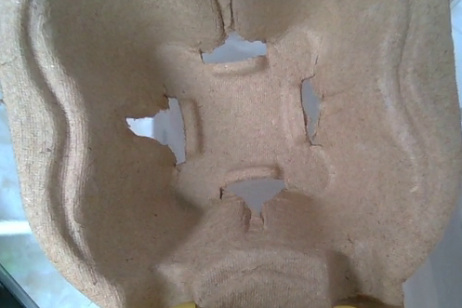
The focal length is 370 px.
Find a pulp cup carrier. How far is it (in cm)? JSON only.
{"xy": [248, 144], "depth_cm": 11.0}
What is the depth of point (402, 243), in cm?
9.5
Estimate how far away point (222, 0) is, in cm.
9.3
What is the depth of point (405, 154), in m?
0.09
